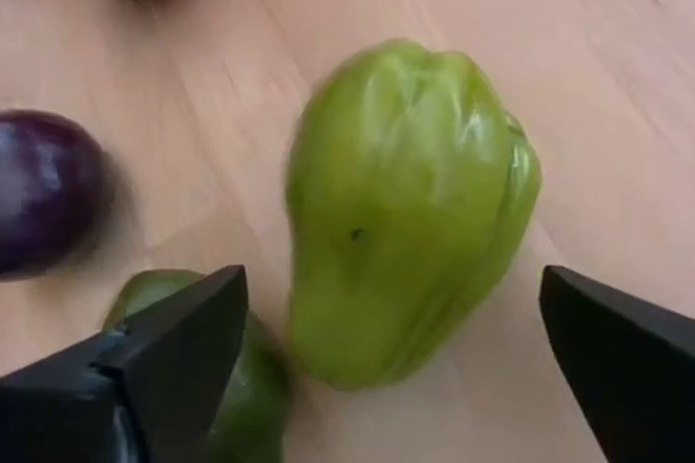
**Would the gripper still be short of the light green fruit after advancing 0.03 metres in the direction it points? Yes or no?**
no

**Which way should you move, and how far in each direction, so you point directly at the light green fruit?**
right by 0.003 metres and up by 0.014 metres

